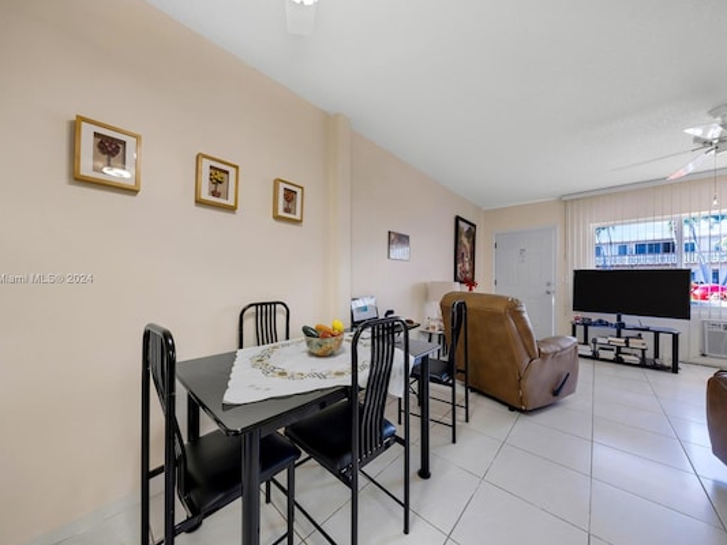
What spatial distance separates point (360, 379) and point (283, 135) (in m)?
1.88

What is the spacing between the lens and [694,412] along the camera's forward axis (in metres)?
2.55

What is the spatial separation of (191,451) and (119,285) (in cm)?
89

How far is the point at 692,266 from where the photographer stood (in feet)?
13.2

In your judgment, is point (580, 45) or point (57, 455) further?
point (580, 45)

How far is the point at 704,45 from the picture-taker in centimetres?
177

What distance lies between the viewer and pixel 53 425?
3.91 ft

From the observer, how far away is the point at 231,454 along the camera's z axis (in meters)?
1.07

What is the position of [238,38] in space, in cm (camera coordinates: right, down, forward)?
(-77, -142, 174)

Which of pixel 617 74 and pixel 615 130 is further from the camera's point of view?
pixel 615 130

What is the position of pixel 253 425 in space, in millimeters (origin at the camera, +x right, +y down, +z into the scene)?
(-332, 460, 822)

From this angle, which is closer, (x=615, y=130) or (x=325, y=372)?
(x=325, y=372)

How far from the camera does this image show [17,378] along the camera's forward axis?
1112 millimetres

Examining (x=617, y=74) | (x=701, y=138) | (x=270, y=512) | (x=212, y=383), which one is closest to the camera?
(x=212, y=383)

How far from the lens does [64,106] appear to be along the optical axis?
1.26 metres

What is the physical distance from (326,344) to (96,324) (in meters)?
1.10

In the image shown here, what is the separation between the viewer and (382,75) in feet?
6.72

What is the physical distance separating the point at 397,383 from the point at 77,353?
149 centimetres

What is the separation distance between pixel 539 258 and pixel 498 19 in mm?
4290

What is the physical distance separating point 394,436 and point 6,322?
1.73 m

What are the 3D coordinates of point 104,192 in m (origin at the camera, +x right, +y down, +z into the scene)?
(-1.26, -0.38, 1.34)

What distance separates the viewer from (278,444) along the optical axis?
1.14m

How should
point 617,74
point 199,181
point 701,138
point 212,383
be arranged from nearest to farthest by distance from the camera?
point 212,383
point 199,181
point 617,74
point 701,138
